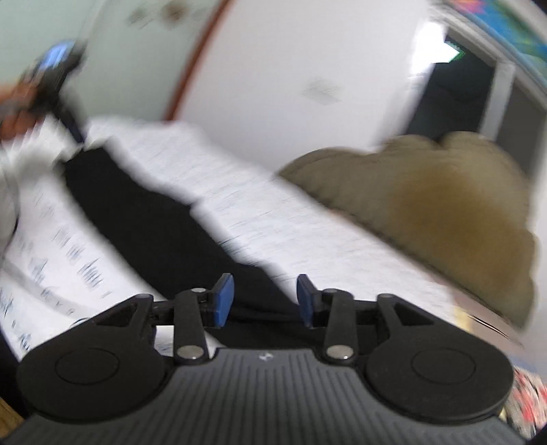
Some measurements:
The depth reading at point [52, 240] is 0.271 meters.
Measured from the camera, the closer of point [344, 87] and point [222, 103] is point [344, 87].
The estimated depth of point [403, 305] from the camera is 0.081 meters.
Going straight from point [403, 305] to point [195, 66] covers 1.607 meters.
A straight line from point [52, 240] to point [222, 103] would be 1.202 meters long.
